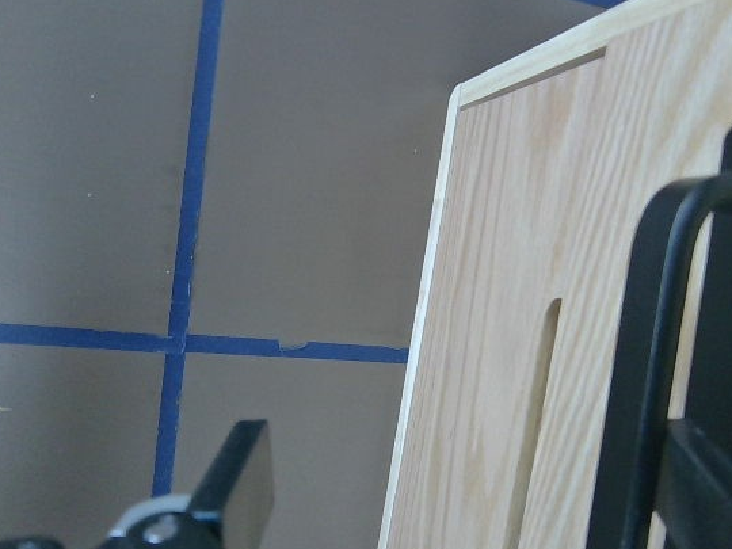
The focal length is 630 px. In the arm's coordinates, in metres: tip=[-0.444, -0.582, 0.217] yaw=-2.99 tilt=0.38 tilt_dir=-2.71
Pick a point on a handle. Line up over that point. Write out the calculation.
Handle: at (647, 369)
Where the gripper would land: (308, 318)
Offset right in the image ≈ 0.030 m
Offset up in the image ≈ 0.023 m (as if seen from straight overhead; perspective puts the point's pixel below the landing spot)
Image right, in the arm's axes = (cos(yaw), sin(yaw)) = (cos(-2.99), sin(-2.99)) = (-0.989, -0.151)
Image up, in the arm's axes = (-sin(yaw), cos(yaw)) = (0.151, -0.989)
Move = offset right × image right + offset up × image up = 0.030 × (-0.989, -0.151) + 0.023 × (0.151, -0.989) = (-0.026, -0.027) m
New position = tip + move = (-0.444, -0.582) + (-0.026, -0.027) = (-0.470, -0.609) m
Length of the move = √((-0.026)² + (-0.027)²) = 0.037 m
Lined up already (within 0.02 m)? 0.037 ≥ 0.02, so no
